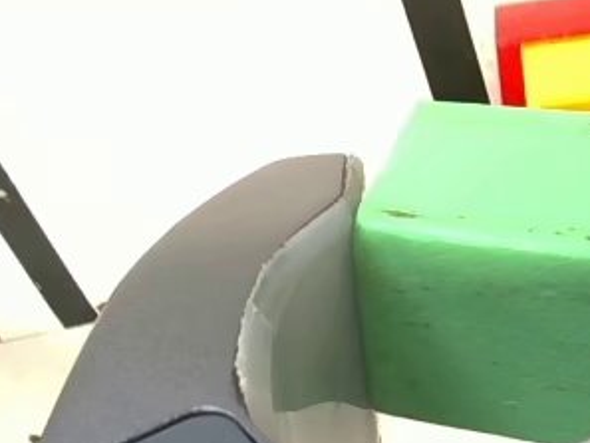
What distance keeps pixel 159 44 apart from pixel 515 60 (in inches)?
4.95

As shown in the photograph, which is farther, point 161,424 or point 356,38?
point 356,38

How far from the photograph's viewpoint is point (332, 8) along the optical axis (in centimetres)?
25.5

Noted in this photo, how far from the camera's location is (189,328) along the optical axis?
0.084m

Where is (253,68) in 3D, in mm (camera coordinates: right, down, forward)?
(-14, -53, 271)

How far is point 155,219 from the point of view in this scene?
0.314m

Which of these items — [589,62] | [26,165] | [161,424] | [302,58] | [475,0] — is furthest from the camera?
[26,165]

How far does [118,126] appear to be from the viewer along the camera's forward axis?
0.295m

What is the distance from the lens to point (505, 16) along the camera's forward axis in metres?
0.232

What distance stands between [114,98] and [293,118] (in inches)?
2.62

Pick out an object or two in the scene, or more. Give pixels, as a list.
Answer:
- green cube (503,271)

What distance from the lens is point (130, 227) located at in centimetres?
31.8

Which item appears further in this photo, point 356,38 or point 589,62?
point 356,38

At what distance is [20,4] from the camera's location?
278mm

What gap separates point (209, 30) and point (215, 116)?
31 millimetres

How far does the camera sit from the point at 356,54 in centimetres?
26.1

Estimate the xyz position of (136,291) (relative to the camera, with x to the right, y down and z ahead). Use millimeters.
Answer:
(-18, 8, 92)

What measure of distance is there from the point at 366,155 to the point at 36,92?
0.124 meters
